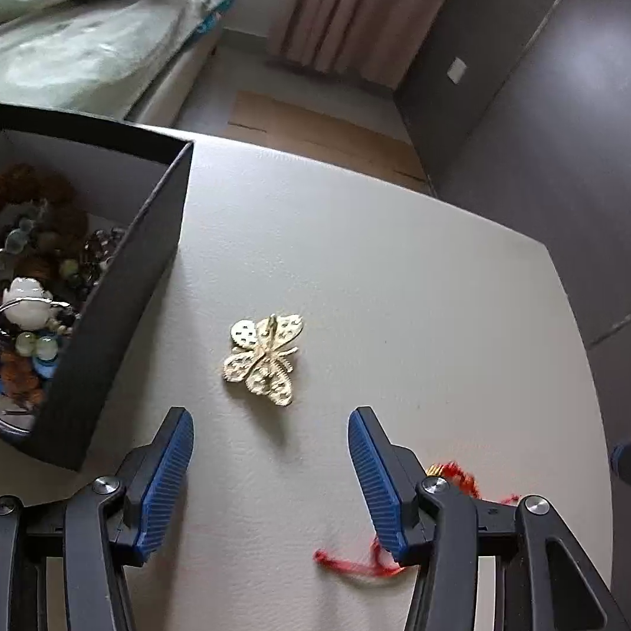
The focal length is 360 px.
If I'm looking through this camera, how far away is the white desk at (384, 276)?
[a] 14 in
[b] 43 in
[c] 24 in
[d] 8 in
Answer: [d] 8 in
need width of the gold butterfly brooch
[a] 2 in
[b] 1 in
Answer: [b] 1 in
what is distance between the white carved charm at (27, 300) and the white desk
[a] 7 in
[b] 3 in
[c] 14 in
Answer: [a] 7 in
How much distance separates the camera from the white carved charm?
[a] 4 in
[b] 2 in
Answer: [a] 4 in
